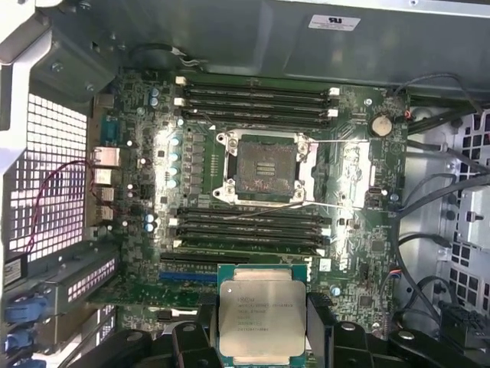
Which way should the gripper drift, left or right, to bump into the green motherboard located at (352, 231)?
right
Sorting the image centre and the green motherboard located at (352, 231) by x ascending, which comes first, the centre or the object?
the centre
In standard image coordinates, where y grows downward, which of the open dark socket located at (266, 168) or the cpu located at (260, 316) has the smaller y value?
the open dark socket
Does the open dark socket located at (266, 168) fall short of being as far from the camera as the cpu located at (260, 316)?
no
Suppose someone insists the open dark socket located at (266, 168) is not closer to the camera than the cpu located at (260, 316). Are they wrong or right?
right
